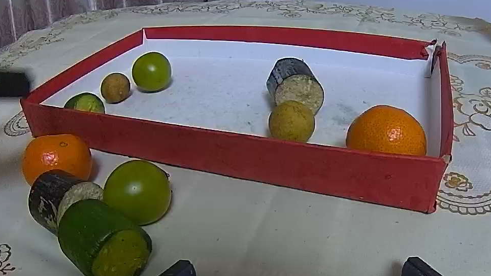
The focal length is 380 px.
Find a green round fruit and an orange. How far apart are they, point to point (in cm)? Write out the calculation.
Green round fruit: pixel (137, 188), depth ≈ 17.4 cm
Orange: pixel (385, 129), depth ≈ 18.8 cm
Difference in the image plane ≈ 12.6 cm
Depth difference = 18.8 - 17.4 = 1.4 cm
Total distance = sqrt(difference in the image plane^2 + depth difference^2) = sqrt(12.6^2 + 1.4^2) = 12.7 cm
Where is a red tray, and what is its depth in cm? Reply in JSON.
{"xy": [402, 181], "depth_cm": 18.5}
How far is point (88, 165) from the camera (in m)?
0.205
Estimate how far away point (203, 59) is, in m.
0.374
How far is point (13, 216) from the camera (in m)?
0.188
